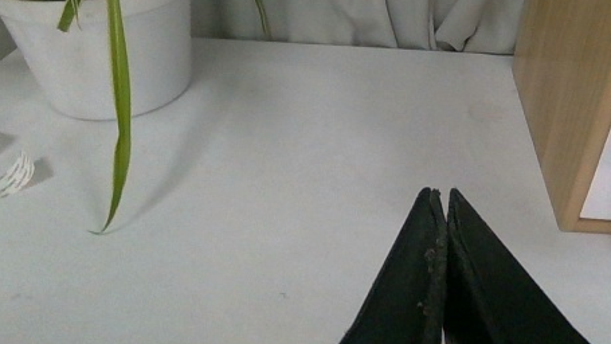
(1) Does aligning the hand with the potted plant at x=87, y=34 involve moving right? Yes or no?
Solution: No.
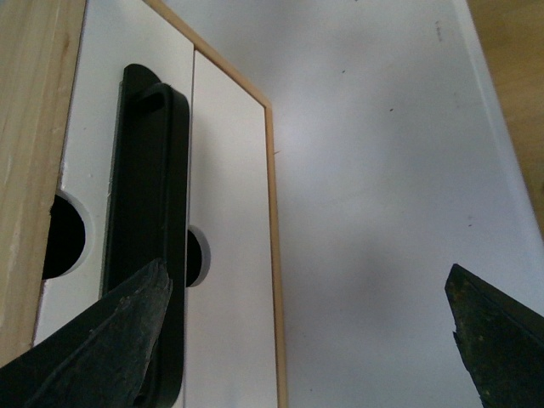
(2) Does aligning the hand with the handle involve moving right? Yes or no?
Solution: No.
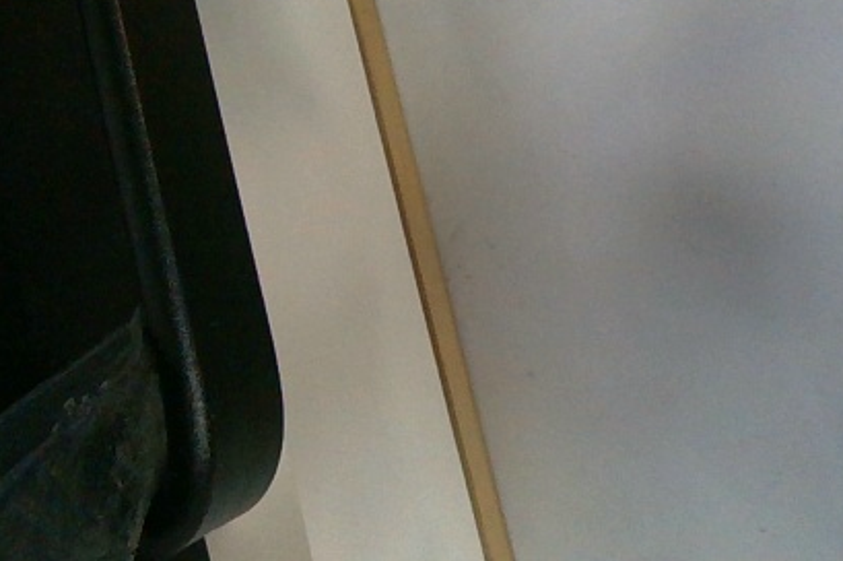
(3) Does aligning the hand with the handle at x=91, y=85 involve moving right? Yes or no?
Solution: No.
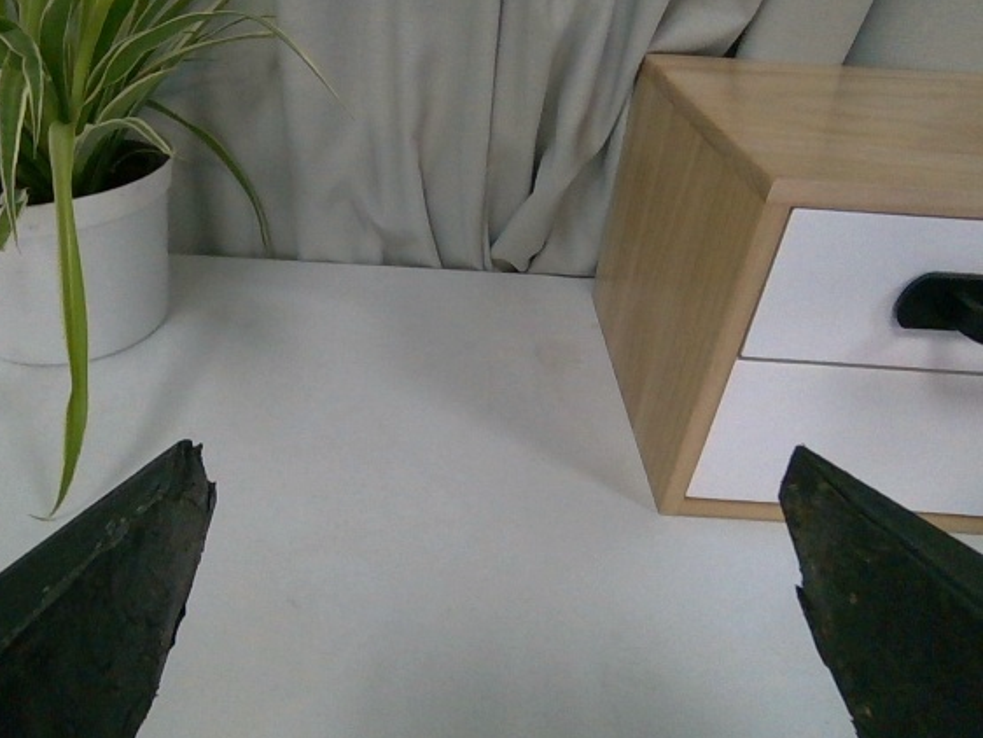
(4) Does aligning the hand with the drawer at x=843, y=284 involve moving right? Yes or no?
Solution: Yes.
